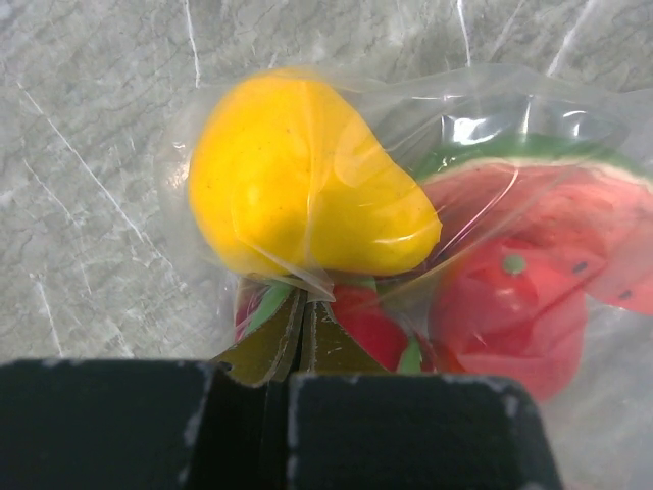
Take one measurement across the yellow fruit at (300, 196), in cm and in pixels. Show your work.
Physical size ≈ 6.9 cm
Edge pixels: (222, 262), (374, 136)
Size in the image = √((374 − 222)² + (262 − 136)²) = 197 px
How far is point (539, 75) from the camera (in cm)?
19.0
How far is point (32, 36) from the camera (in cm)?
17.6
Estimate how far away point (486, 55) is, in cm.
18.7
